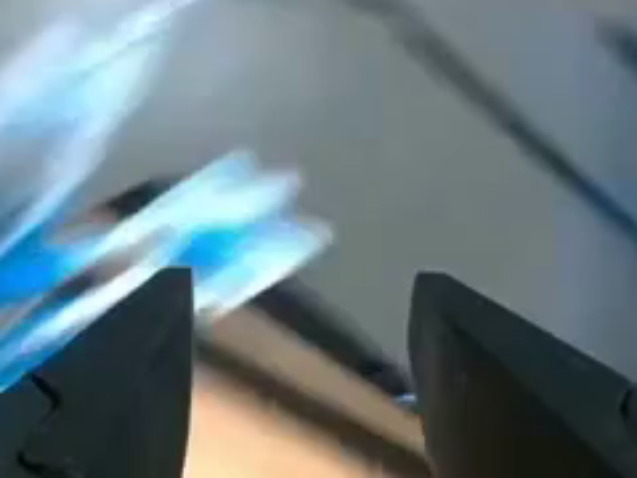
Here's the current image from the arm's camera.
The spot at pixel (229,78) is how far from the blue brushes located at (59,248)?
Around 1.428 m
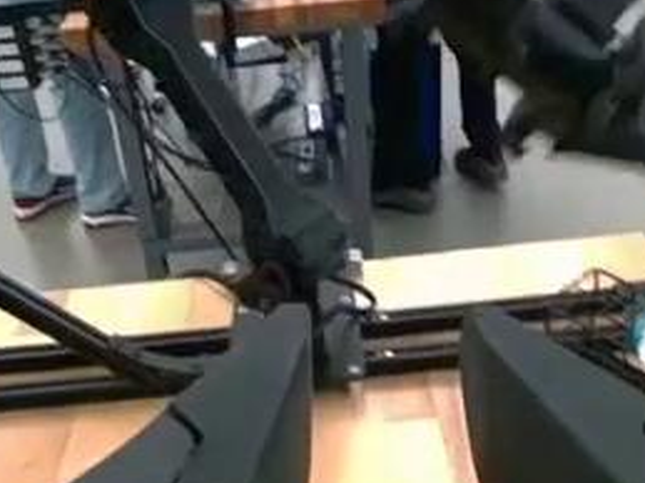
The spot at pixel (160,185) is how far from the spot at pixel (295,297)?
Around 1.433 m
